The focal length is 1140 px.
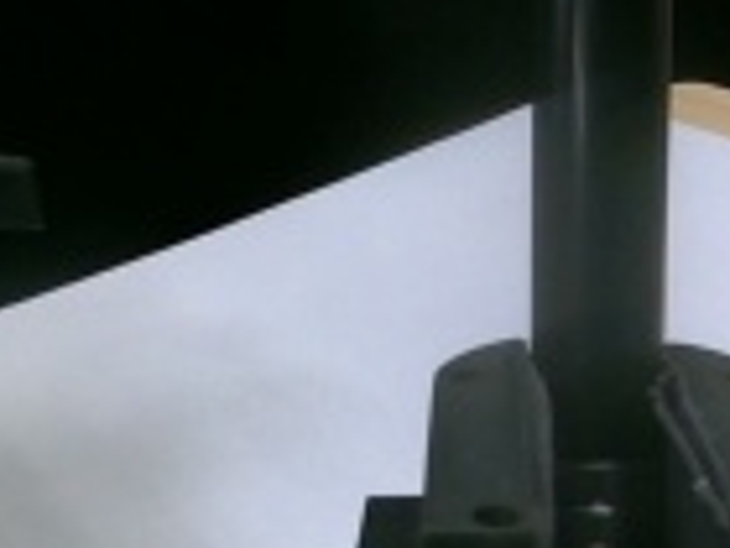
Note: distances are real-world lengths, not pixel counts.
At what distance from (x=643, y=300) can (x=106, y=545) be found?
0.355 metres

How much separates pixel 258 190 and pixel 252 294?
2.284 ft

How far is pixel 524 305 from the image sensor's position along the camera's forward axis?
49.7cm

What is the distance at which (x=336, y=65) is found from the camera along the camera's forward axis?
1.277m

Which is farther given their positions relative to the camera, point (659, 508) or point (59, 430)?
point (59, 430)

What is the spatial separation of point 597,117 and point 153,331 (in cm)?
48.3

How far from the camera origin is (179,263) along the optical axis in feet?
2.017

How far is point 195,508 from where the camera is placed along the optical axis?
415mm

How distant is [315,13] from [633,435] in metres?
1.198

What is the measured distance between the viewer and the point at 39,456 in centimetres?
47.3

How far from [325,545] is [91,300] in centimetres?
26.4

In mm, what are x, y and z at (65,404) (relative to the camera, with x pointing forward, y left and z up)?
(507, 128, -58)

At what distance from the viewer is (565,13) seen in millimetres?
83

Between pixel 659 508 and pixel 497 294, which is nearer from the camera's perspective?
pixel 659 508

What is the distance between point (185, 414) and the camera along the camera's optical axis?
0.475m

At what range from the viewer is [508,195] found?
602 millimetres

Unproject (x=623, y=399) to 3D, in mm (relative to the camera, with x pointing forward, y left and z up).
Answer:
(84, -20, -10)

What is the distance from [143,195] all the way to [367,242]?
62.3 cm

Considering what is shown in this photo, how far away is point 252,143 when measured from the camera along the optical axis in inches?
48.51

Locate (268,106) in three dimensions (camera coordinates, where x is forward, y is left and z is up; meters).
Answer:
(1.235, 0.097, 0.174)
